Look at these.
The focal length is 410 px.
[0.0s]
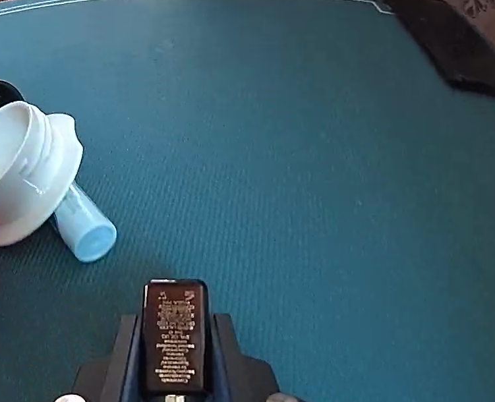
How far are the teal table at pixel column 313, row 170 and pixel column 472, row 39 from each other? roughly 24 centimetres
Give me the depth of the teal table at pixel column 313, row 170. Approximately 18 centimetres.
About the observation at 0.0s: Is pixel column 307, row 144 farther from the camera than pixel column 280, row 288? yes
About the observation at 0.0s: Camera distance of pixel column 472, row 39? 30 centimetres or so.
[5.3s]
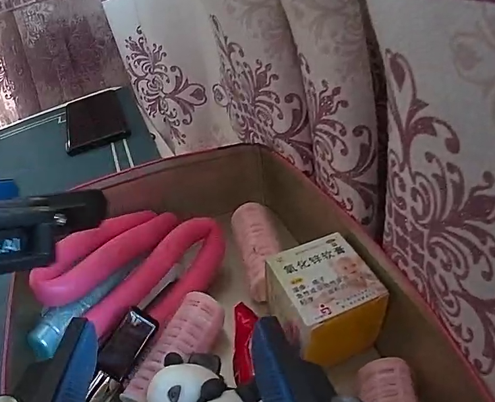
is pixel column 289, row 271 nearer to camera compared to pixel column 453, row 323 no
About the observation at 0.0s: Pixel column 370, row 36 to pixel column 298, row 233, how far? I get 20 centimetres.
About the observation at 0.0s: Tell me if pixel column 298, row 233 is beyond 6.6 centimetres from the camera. yes
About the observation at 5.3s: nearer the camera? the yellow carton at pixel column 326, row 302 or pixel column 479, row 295 It's pixel column 479, row 295.
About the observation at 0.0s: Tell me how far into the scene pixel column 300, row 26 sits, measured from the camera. Its depth is about 29 centimetres.
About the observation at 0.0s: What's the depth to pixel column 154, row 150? Around 19 centimetres.
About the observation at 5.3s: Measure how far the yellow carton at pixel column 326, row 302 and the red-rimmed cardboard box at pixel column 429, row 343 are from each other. Close to 5 centimetres.
